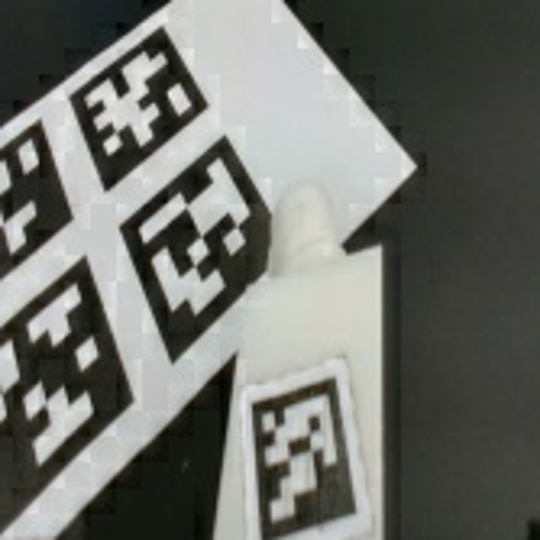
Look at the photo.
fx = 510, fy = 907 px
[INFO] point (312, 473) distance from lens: 0.106 m.
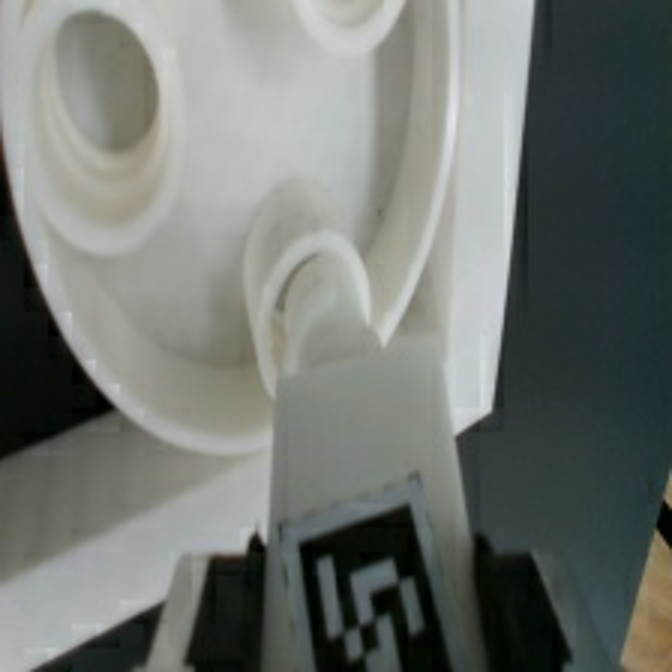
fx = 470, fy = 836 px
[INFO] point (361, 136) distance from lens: 0.142 m.
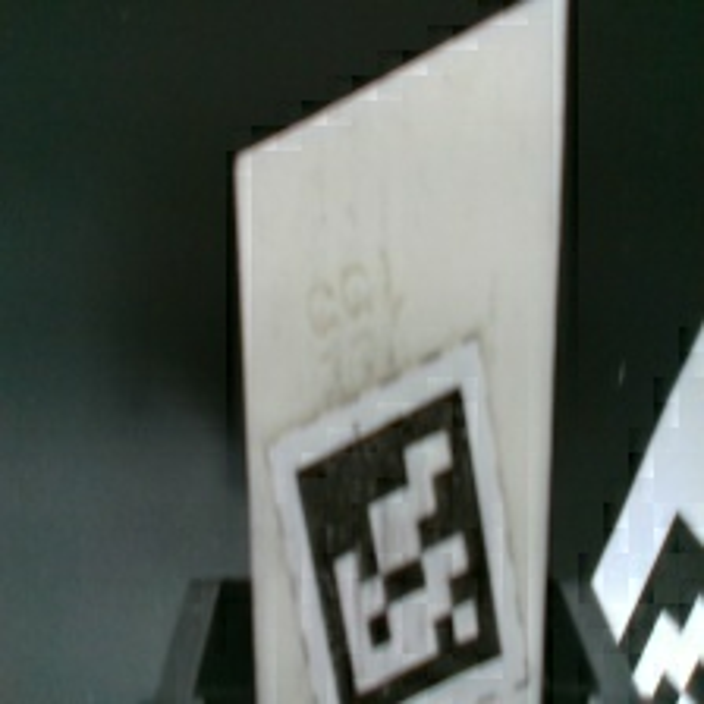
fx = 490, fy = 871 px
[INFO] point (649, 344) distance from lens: 0.104 m.
